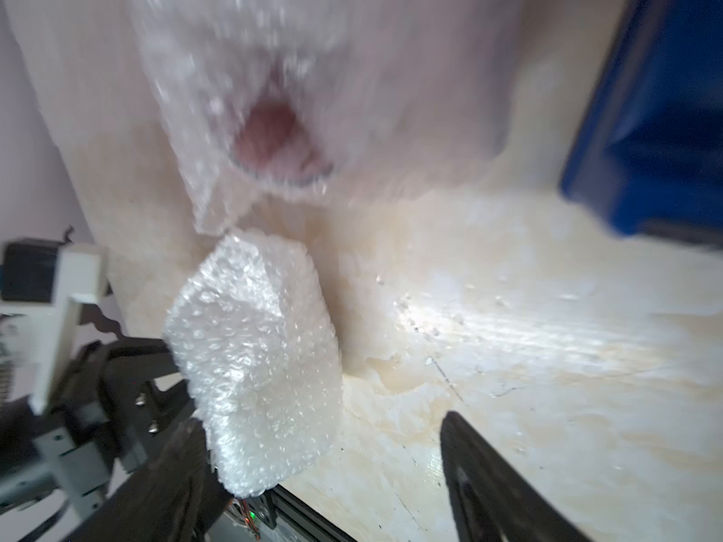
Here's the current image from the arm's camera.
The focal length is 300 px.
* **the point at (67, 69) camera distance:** 32.6 centimeters
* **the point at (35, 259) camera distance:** 14.9 centimeters
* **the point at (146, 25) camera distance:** 9.4 centimeters
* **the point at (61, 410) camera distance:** 14.9 centimeters
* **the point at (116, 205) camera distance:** 37.4 centimeters
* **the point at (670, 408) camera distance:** 14.9 centimeters
